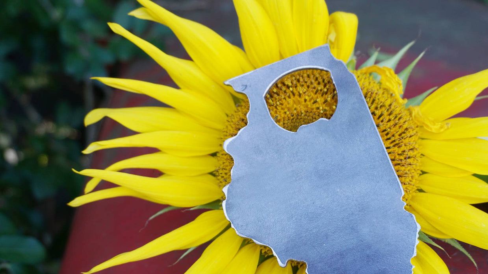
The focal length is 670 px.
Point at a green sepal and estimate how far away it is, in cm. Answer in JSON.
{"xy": [408, 71], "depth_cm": 21.7}
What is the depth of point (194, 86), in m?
0.21
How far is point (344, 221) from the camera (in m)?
0.19
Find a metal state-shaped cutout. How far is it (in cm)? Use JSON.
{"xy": [325, 199], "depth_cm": 19.1}
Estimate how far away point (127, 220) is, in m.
0.26
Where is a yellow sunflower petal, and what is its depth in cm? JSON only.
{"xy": [166, 186], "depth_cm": 20.1}
